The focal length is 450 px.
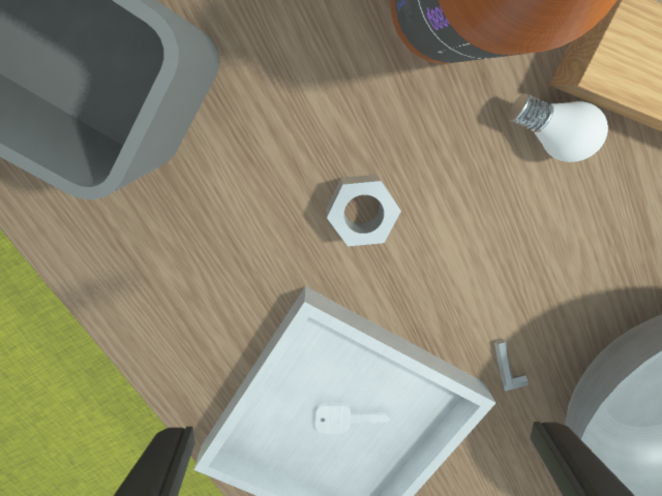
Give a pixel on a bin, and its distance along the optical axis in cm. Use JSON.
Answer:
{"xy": [98, 89], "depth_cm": 25.5}

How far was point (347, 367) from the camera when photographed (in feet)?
1.071

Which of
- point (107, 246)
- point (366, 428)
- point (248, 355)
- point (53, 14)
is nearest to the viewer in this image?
point (53, 14)

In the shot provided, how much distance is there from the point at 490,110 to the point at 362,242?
0.362 feet

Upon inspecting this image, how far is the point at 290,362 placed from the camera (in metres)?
0.323

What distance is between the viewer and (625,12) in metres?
0.225

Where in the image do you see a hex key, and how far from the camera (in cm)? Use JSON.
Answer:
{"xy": [506, 368], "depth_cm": 32.6}

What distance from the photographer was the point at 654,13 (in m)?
0.226

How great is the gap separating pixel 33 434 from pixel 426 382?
4.516 feet

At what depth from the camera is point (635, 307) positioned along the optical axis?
0.320 metres

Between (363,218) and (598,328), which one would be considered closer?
(363,218)

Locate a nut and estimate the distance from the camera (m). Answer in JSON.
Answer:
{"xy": [371, 227], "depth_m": 0.279}

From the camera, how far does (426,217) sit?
0.292m

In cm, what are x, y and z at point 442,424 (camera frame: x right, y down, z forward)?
(8.5, 13.5, 34.5)

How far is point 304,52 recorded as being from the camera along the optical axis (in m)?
0.255

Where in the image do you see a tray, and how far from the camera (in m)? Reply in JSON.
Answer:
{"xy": [356, 379], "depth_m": 0.330}

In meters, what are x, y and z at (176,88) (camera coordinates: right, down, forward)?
(-0.067, -0.069, 0.195)

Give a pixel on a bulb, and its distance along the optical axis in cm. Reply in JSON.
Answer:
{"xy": [562, 126], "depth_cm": 24.6}

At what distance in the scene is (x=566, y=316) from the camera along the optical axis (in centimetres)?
32.1

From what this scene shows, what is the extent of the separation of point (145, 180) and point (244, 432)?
0.658 feet

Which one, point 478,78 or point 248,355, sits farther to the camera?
point 248,355

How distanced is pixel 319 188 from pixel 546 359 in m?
0.212
